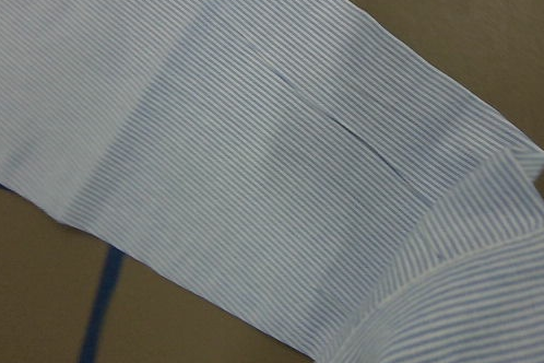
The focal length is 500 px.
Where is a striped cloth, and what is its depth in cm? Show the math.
Pixel: (186, 97)
Endpoints: (177, 283), (373, 21)
Size in pixels = sqrt((373 - 177)**2 + (283 - 21)**2) = 327 px
True size ~ 16.3 cm
Distance from the camera = focal length * true size / size in pixels = 500 * 16.3 / 327 = 24.9 cm
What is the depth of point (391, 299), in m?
0.17
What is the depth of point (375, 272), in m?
0.24
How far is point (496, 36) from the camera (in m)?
0.24
